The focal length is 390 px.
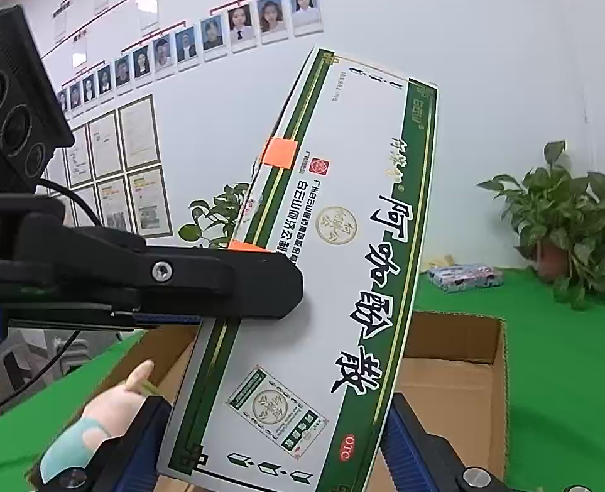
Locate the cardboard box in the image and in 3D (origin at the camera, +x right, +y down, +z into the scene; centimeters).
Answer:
[474, 407], at (20.3, 17.9, 38.5)

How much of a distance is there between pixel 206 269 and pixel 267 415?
4.4 cm

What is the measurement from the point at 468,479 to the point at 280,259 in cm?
7.7

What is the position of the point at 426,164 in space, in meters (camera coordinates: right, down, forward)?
(0.050, -0.033, 0.147)

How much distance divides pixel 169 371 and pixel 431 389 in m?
0.344

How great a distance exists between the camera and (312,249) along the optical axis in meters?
0.124

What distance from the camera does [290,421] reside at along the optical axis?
0.329 feet

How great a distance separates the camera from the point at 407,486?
0.276 ft

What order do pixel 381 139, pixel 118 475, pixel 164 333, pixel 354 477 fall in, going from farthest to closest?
1. pixel 164 333
2. pixel 381 139
3. pixel 354 477
4. pixel 118 475

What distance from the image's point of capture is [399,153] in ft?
0.481

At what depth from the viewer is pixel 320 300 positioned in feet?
0.388

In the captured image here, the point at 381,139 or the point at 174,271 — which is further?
the point at 381,139

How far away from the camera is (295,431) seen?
0.099 metres

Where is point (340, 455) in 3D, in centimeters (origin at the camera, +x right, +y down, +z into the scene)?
(1.2, 5.9, 9.7)

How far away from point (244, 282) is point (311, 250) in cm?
2.7

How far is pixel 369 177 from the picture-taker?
13.9cm

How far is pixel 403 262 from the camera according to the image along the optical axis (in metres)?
0.127

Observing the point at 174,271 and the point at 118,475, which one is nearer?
the point at 118,475
